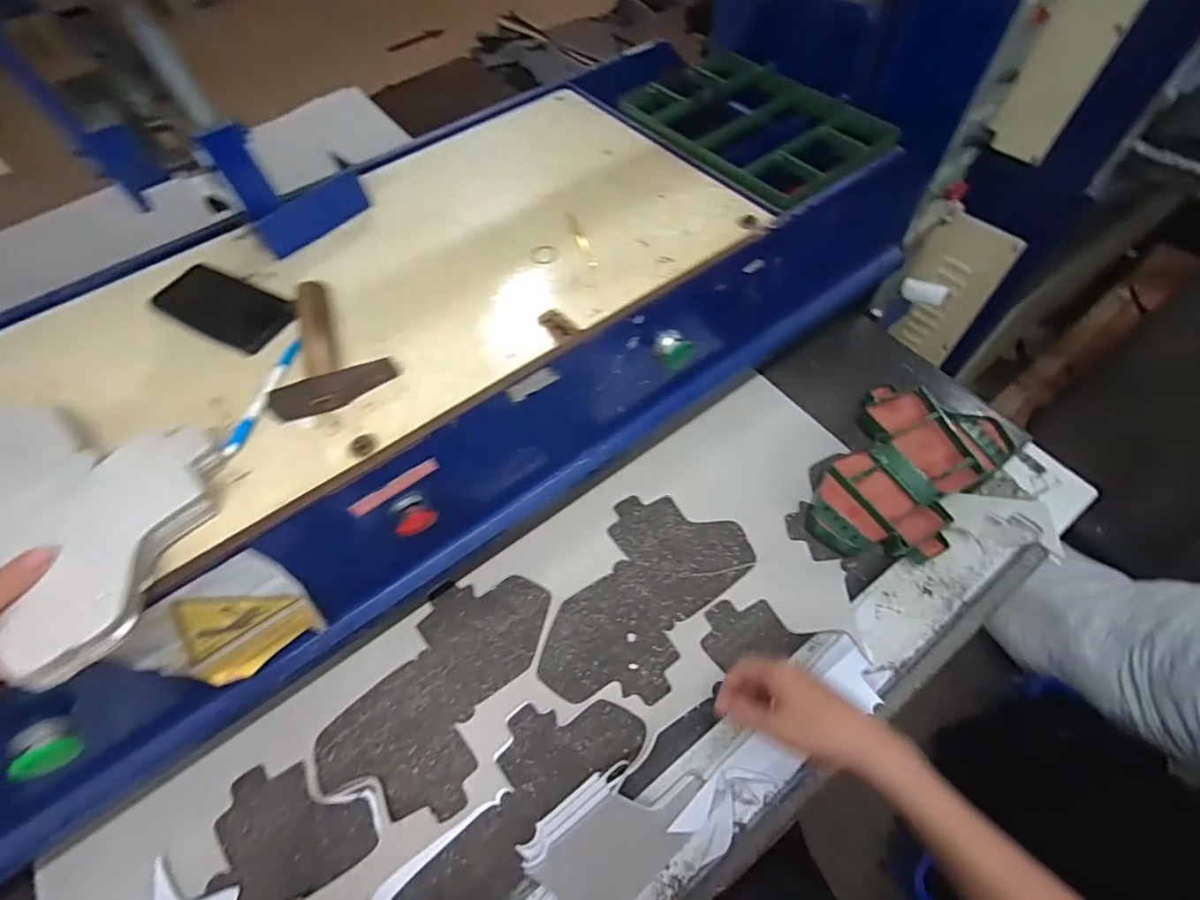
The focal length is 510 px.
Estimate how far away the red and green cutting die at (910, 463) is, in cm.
71.6
